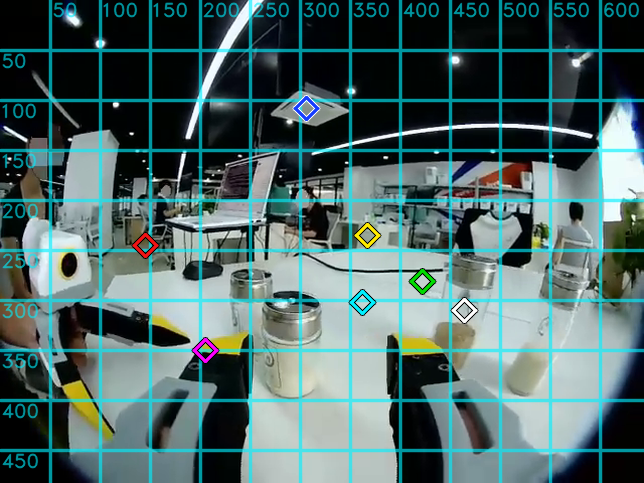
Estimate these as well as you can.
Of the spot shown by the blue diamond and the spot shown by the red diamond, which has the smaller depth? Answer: The spot shown by the blue diamond
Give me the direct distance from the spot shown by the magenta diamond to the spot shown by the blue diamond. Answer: 3.370 metres
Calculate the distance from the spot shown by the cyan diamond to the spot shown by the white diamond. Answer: 0.222 metres
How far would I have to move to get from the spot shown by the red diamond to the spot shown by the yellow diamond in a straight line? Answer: 5.255 metres
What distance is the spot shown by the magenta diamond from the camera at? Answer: 0.074 metres
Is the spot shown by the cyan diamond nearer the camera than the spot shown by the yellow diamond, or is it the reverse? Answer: The spot shown by the cyan diamond
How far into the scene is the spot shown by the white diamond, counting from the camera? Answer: 0.157 metres
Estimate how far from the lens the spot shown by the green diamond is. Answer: 0.495 metres
